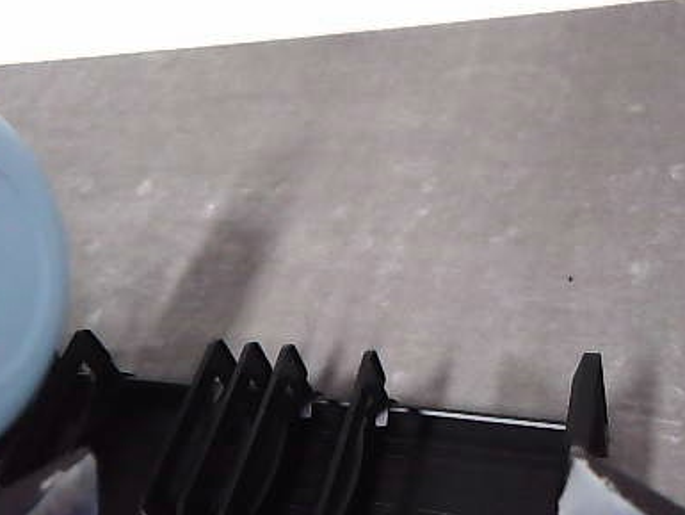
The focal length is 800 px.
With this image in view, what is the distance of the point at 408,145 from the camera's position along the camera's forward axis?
64.0 cm

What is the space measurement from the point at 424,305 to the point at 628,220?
142 mm

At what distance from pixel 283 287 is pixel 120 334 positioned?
12.9 cm

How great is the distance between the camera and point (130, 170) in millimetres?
728

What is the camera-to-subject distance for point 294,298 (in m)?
0.566

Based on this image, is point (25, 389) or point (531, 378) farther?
point (531, 378)

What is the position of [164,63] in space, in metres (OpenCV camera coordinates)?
(-0.182, -0.198, 0.837)

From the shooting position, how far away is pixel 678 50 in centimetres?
62.0

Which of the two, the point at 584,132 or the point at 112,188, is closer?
the point at 584,132

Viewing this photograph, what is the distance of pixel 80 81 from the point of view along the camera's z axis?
2.836 ft

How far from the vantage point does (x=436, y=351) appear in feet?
1.638

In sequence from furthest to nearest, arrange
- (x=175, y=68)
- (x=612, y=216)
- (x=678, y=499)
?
(x=175, y=68) > (x=612, y=216) > (x=678, y=499)

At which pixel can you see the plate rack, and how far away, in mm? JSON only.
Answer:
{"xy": [443, 514], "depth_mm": 419}

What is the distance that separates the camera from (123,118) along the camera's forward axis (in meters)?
0.790

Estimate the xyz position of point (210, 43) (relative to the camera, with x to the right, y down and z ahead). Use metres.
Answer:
(-0.135, -0.218, 0.838)

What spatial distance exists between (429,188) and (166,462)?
0.297 m

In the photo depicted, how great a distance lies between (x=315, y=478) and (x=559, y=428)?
0.447ft

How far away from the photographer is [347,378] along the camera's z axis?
1.659 ft
